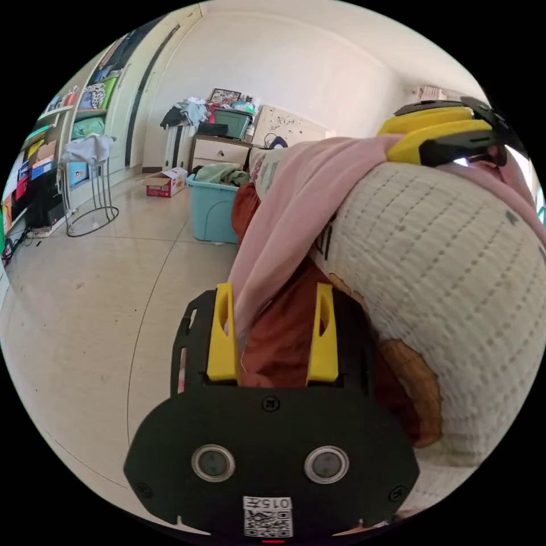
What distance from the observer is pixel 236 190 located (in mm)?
658

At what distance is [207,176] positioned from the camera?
2.315 ft

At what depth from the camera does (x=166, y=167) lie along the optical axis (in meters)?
1.40

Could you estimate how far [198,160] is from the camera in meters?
1.42

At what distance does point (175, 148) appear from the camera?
128.4 centimetres

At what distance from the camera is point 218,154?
142.5 cm

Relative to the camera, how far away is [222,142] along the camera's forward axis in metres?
1.34
